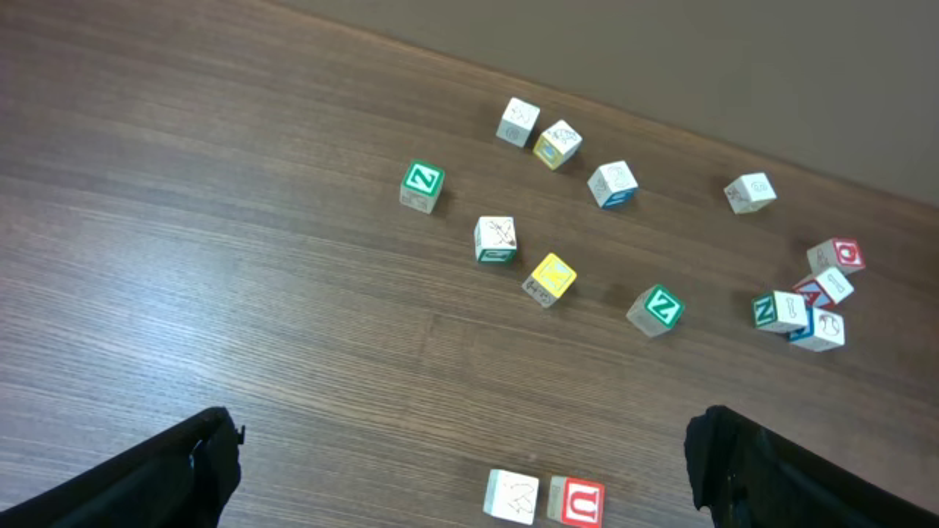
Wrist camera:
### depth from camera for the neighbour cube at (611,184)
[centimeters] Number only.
44.5

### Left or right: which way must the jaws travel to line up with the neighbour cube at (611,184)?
right

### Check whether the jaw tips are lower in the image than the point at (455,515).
no

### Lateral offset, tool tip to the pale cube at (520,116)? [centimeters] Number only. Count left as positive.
-4.8

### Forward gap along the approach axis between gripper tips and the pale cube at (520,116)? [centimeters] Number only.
40.3

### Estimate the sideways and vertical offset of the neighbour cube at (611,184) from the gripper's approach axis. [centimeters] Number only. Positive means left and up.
-13.2, -5.5

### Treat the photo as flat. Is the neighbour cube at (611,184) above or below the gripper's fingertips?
above

